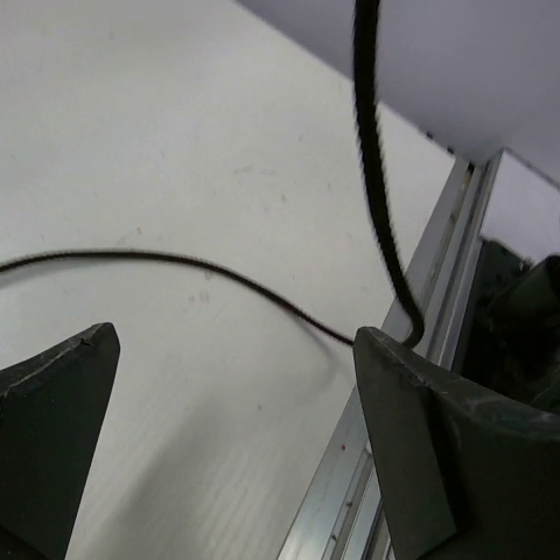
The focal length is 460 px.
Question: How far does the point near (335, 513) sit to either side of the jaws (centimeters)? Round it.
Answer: right 5 cm

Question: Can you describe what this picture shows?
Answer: A thin black cord runs across a pale, slightly marked surface and past a metal edge, with two dark gripper fingers in the foreground.

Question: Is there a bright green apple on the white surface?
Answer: No, there isn't an apple on the white surface.

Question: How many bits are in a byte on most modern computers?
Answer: Eight bits

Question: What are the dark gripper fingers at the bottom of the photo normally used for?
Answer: They are used for grasping and holding objects.

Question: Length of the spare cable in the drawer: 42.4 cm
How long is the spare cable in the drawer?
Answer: 42.4 cm

